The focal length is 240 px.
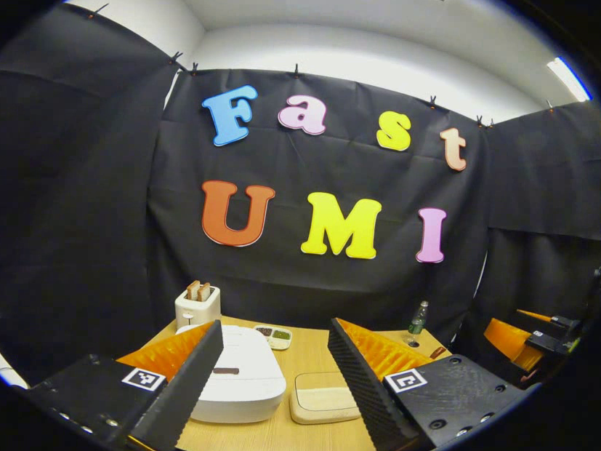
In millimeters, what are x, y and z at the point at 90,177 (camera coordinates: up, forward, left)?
(196, 554, 746)

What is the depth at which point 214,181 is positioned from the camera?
3.112ft

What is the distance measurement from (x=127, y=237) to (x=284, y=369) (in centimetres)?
82.0

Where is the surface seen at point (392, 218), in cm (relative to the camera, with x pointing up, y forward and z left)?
(3.4, 99.9, -41.8)

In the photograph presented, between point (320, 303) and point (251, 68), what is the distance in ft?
4.455

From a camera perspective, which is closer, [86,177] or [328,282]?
[86,177]

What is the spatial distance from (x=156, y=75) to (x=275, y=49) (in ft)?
2.231

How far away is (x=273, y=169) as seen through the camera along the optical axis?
0.973 meters

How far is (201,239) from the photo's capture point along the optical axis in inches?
37.05

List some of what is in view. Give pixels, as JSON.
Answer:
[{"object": "closed white rice cooker", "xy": [239, 383]}]

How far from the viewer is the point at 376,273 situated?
0.997 m

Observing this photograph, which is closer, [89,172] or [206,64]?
[89,172]

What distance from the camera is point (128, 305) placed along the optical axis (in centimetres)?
74.5

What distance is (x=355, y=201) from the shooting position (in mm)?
994

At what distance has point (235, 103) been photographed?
0.936 m

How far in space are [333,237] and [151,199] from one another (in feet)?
2.713

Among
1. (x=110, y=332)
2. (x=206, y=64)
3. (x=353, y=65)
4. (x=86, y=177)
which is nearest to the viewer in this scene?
(x=86, y=177)

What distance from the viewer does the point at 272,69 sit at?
93.7 cm
